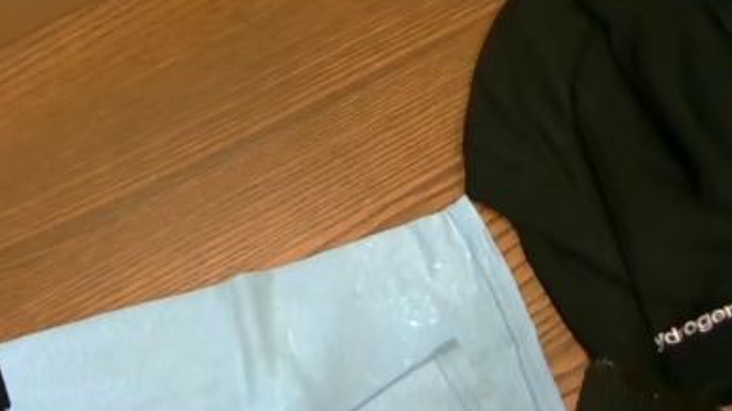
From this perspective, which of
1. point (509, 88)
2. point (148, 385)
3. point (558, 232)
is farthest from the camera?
point (509, 88)

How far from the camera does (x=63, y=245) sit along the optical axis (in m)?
0.369

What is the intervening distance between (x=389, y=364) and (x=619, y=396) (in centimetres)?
26.2

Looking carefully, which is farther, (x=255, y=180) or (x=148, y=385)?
(x=255, y=180)

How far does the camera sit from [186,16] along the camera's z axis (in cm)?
43.5

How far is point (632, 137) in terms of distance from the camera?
382 millimetres

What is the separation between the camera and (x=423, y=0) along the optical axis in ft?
1.439

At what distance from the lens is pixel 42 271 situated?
0.362 meters

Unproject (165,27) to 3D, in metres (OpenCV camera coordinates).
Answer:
(-0.147, -0.131, 0.431)

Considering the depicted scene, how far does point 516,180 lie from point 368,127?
0.096 metres

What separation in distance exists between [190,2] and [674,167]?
33.7cm

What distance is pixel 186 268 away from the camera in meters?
0.364

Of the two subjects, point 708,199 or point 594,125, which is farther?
point 594,125

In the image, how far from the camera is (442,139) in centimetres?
39.7

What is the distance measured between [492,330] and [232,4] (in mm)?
286

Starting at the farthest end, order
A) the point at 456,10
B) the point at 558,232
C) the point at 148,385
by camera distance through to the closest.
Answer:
the point at 456,10 → the point at 558,232 → the point at 148,385

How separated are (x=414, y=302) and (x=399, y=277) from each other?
16mm

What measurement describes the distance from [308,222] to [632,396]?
0.971 feet

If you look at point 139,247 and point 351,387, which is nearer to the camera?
point 351,387

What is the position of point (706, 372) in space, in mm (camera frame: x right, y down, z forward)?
(162, 80, 323)

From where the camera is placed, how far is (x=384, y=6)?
0.436 m

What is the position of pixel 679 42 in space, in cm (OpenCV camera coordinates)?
(19.5, -10.3, 40.4)

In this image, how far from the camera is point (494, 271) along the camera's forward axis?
365mm
